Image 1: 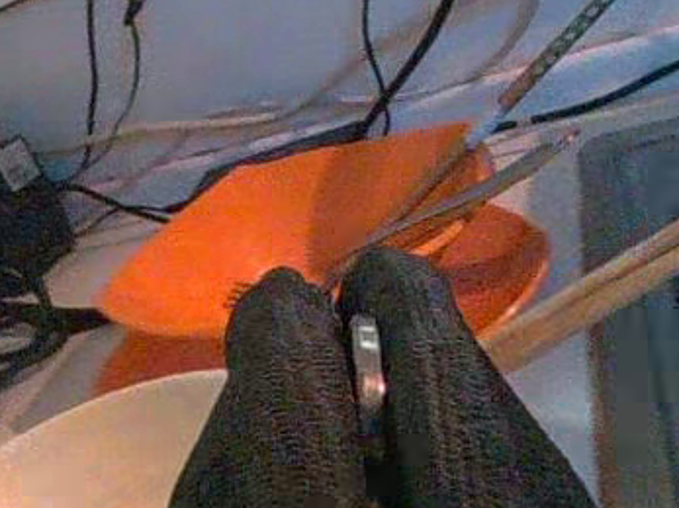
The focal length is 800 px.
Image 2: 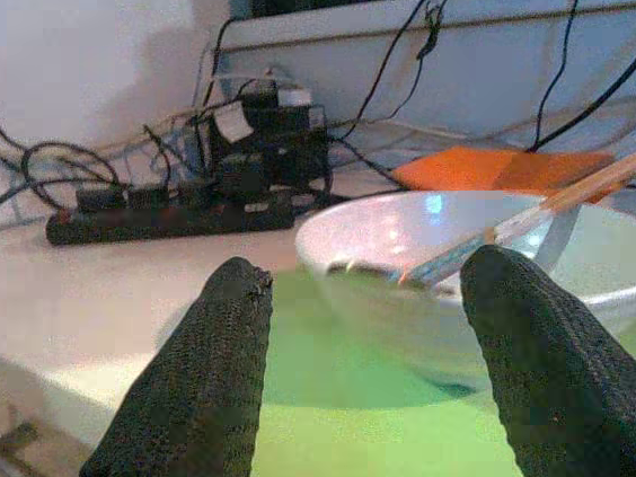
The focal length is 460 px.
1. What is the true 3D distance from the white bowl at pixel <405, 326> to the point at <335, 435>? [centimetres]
5.8 centimeters
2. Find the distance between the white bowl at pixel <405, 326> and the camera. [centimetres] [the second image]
16.1 centimeters
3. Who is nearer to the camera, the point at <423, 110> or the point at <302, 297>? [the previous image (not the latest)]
The point at <302, 297>
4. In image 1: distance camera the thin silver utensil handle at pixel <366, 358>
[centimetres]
7.8 centimeters
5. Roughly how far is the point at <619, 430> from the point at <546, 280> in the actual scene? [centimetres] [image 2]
3.1 centimeters
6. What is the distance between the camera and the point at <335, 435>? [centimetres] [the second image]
18.2 centimeters
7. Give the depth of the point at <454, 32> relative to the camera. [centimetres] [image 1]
51.0 centimeters
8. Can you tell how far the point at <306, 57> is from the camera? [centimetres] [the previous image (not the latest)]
54.0 centimeters
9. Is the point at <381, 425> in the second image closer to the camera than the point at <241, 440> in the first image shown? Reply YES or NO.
NO
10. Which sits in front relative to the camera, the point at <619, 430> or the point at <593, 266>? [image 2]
The point at <619, 430>
